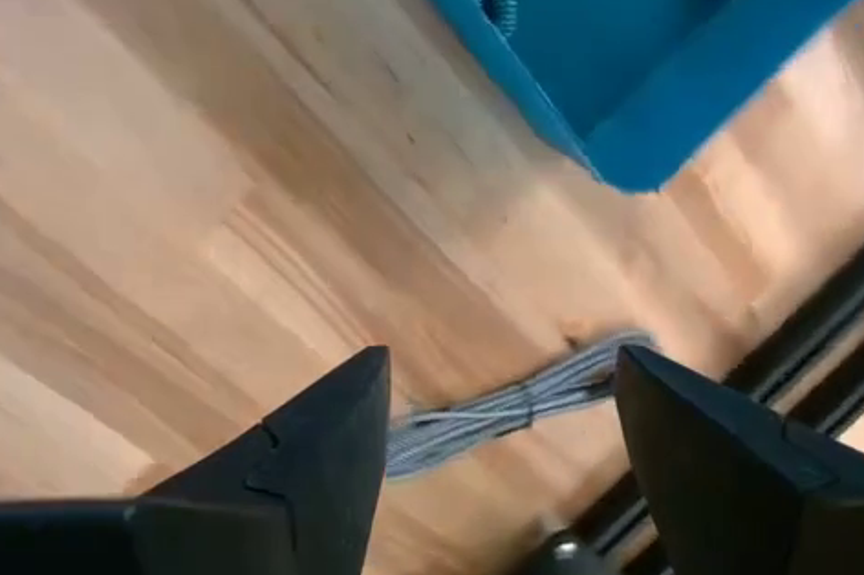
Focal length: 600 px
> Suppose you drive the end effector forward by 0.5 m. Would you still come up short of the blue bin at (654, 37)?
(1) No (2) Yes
1
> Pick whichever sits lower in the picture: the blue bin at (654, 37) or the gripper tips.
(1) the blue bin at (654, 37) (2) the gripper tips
2
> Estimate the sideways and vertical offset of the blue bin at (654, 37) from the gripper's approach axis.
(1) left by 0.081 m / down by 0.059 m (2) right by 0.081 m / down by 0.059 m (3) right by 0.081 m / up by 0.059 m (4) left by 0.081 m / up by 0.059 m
3
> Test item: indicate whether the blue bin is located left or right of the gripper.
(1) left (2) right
2
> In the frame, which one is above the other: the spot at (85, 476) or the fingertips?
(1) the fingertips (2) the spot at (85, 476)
1
